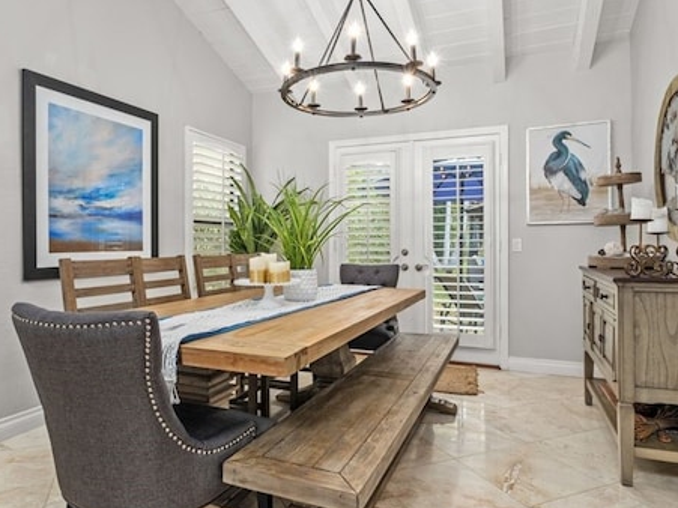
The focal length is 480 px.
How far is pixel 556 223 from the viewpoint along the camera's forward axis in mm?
4167

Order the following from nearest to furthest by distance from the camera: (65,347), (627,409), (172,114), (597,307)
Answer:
(65,347) → (627,409) → (597,307) → (172,114)

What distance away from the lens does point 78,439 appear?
1.30 metres

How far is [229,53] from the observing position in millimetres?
4576

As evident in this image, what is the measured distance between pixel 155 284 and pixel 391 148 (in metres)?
2.76

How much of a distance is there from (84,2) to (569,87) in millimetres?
3766

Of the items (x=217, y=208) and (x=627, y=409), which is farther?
(x=217, y=208)

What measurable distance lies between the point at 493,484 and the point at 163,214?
3.02 metres

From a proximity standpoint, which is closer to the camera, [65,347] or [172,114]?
[65,347]

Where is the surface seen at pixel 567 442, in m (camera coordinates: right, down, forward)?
(1.25, 1.04, 2.75)

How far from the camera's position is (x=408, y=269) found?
15.2 feet

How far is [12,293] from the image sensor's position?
2.72 meters

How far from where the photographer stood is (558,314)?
418 cm

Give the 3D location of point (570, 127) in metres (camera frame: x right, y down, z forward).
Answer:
(1.93, -1.06, 4.12)

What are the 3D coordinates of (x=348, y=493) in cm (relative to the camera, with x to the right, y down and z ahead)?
(2, 62, 127)

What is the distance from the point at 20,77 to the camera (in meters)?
2.72

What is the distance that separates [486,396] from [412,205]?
1.86 metres

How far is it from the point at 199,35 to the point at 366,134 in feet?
5.86

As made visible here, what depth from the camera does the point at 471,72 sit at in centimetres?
440

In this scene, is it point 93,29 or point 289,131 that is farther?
point 289,131

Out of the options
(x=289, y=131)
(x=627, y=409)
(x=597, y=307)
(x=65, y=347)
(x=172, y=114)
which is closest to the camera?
(x=65, y=347)

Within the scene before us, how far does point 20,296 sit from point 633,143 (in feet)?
14.8

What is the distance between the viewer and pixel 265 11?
13.4 feet
